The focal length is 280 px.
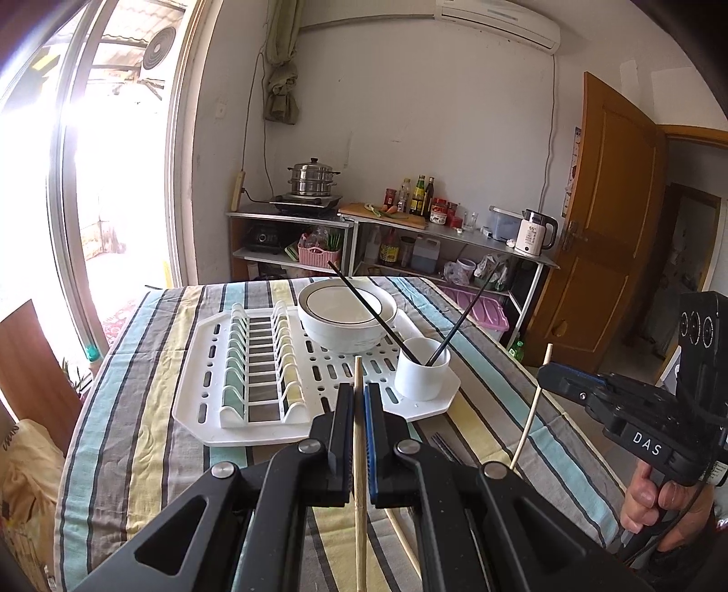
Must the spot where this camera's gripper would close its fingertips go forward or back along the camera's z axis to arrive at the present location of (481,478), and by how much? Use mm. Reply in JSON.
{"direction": "back", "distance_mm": 66}

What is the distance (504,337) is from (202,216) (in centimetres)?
183.7

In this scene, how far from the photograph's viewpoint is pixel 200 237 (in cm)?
124.6

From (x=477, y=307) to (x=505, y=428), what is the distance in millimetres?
1307

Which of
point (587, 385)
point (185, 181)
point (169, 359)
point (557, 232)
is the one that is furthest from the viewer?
point (557, 232)

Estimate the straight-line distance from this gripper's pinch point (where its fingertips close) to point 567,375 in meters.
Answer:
0.142

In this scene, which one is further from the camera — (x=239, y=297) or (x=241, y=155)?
(x=241, y=155)

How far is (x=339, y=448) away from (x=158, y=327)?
518 mm

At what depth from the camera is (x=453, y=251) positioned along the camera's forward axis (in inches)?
67.59

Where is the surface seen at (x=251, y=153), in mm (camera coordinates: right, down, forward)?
(-656, -994, 1374)

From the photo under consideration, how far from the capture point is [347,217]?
1.329 metres

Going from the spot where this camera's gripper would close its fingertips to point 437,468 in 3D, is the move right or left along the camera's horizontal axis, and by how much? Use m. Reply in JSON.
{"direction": "right", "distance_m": 0.022}

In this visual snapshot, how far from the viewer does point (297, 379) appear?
35.9cm

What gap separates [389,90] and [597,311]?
1972mm

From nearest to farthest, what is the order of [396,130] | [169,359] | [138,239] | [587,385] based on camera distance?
[587,385] → [169,359] → [396,130] → [138,239]

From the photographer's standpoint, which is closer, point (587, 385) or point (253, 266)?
point (587, 385)

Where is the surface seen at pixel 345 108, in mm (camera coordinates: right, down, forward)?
(-97, -1352, 1423)

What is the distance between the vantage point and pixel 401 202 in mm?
1634

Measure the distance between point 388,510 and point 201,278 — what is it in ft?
4.892

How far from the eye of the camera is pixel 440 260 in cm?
171.7

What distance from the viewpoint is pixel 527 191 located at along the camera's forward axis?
4.741ft

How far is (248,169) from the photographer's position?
1411 mm

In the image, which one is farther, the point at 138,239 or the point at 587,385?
the point at 138,239

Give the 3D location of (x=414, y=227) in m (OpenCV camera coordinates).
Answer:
(0.262, -0.446, 1.293)

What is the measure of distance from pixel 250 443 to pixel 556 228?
1540 mm

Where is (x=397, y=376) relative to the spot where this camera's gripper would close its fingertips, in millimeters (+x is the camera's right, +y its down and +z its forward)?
(51, 45, 248)

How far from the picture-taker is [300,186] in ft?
4.646
